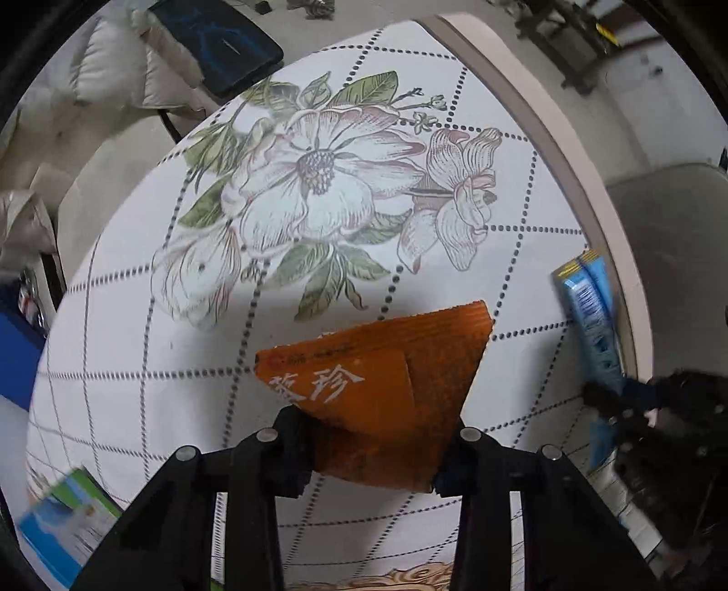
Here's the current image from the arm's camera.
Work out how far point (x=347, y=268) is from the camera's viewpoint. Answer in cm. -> 11.8 cm
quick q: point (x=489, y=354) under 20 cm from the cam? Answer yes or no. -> yes
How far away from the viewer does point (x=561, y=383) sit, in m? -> 0.141 m
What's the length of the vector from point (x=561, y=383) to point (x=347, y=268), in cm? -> 15.0 cm
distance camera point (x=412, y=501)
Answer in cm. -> 13.8 cm
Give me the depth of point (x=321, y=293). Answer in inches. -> 4.7 in
